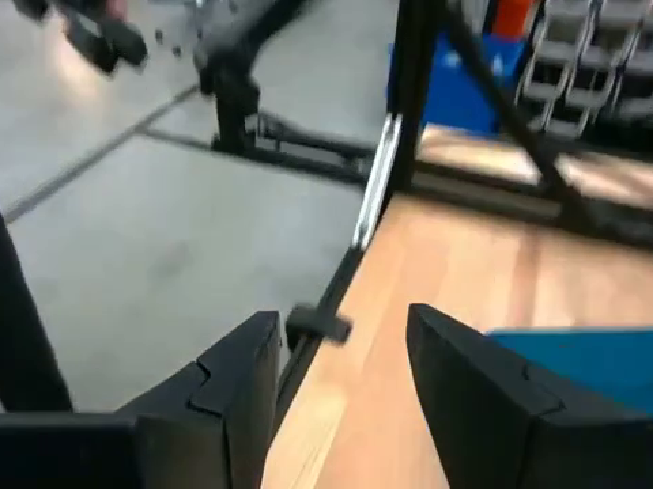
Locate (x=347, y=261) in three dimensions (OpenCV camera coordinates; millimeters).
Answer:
(22, 19, 498)

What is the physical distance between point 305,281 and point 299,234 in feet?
0.761

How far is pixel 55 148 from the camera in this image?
1.990 m

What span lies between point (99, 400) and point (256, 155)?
35.32 inches

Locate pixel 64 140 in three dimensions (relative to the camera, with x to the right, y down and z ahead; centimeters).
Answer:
(-126.3, -50.1, 204.2)

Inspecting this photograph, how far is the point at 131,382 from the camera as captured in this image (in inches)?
46.21

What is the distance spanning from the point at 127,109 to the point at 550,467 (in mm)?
2580

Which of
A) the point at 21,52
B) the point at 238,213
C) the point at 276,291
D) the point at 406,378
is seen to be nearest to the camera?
the point at 406,378

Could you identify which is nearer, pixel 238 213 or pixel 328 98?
pixel 238 213

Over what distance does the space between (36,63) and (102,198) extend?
65.24 inches

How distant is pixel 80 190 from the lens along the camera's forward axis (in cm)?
180.1

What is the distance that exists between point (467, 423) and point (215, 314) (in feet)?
4.399

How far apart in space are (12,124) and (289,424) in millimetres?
2505

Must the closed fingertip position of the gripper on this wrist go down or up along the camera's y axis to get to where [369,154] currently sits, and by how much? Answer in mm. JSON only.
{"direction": "up", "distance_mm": 137}

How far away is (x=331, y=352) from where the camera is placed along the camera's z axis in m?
0.415

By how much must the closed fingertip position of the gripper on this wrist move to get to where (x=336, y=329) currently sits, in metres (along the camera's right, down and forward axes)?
(0.005, 0.062, 0.315)

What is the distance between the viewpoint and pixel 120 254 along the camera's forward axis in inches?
60.15

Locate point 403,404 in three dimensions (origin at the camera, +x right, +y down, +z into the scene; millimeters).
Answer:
(65, 136, 379)

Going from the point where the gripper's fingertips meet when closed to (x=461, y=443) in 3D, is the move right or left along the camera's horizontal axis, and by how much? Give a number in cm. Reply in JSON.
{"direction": "right", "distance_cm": 2.0}

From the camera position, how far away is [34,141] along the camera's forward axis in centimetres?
202.5

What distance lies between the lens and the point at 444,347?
0.085 meters

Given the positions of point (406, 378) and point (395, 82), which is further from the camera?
point (395, 82)

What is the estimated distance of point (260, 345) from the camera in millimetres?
79

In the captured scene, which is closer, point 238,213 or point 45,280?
point 45,280

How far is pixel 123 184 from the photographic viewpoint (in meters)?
1.834

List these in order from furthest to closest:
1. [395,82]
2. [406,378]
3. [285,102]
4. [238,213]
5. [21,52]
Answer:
1. [21,52]
2. [285,102]
3. [238,213]
4. [395,82]
5. [406,378]

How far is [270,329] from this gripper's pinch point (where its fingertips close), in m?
0.027
